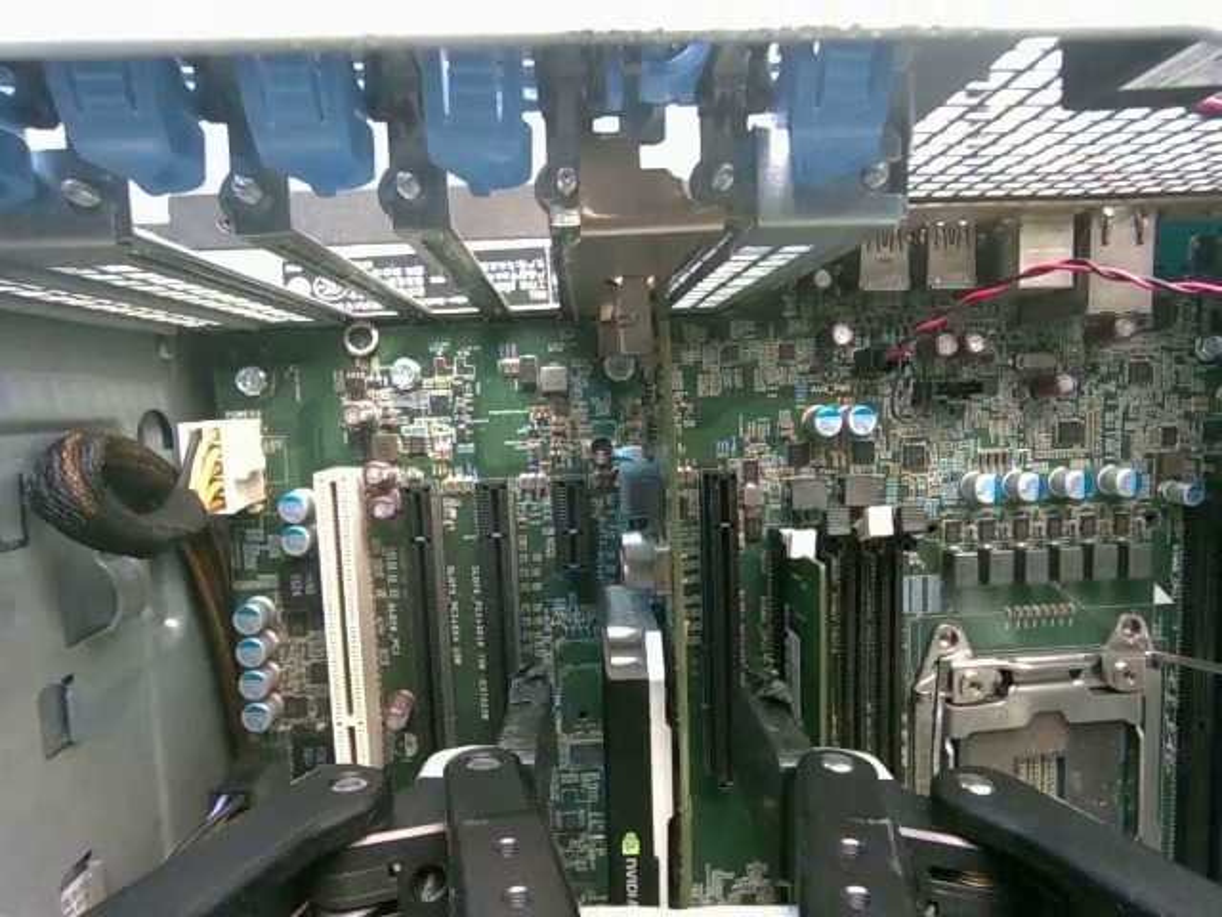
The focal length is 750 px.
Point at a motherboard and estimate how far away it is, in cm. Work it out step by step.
Location: (905, 558)
Edges: (240, 651), (1185, 530)
Size in pixels = sqrt((1185 - 240)^2 + (651 - 530)^2) = 953 px
Actual size ≈ 27.2 cm
Depth = focal length * actual size / size in pixels = 750 * 27.2 / 953 = 21.4 cm
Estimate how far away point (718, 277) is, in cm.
14.5
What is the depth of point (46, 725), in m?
0.146
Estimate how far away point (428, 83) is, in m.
0.083
